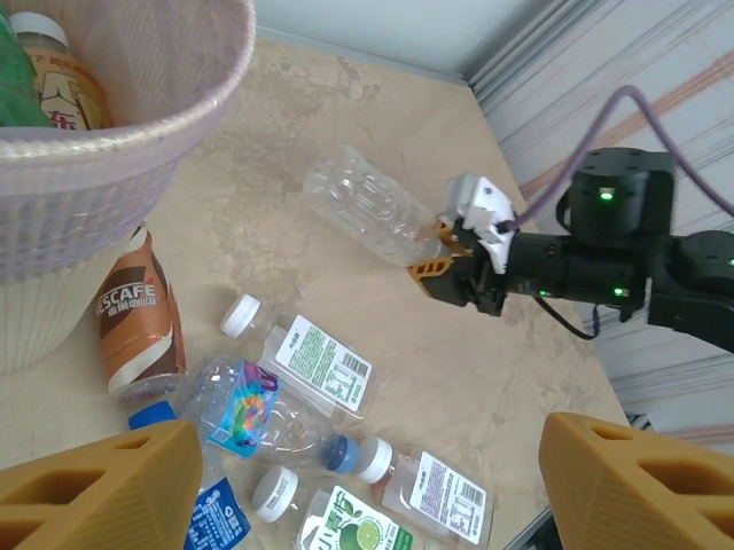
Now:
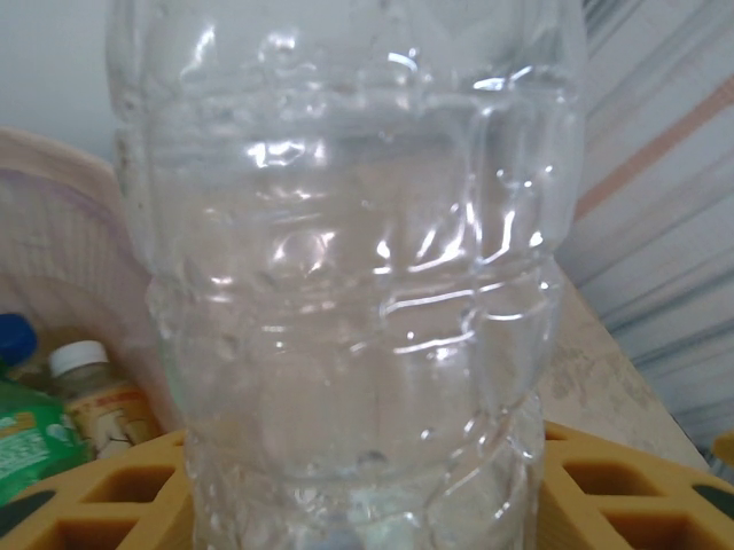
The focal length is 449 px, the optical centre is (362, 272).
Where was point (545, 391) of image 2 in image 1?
hidden
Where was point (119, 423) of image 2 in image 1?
[71, 88]
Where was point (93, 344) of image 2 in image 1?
[57, 26]
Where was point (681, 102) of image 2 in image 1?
[680, 71]
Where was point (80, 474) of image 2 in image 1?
on the gripper
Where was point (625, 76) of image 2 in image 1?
[633, 38]
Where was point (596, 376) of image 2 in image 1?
[546, 319]
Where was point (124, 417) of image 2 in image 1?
[77, 86]
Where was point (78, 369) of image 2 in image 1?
[35, 34]
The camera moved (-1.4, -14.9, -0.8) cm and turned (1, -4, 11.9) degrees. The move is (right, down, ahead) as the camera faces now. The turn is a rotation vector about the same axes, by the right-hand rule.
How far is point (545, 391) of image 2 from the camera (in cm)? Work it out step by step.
Match in image 1: hidden, so can't triangulate
Depth by eye ≈ 65.4 cm
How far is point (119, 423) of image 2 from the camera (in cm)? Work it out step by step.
Match in image 1: (71, 88)
Lens distortion: small
With the camera's turn undone = (71, 88) rotated by (-1, 4, -11.9) degrees = (86, 162)
Shift in y = 162 - 423 = -261 px
Pixels from centre = 162 - 272 = -110 px
Depth = (focal length * move down - pixels from centre * move ahead) / shift = (449 * (-14.9) - (-110) * (-0.8)) / (-261) = (-6690.1 - 88) / (-261) = -6778.1 / (-261) = 26.0 cm
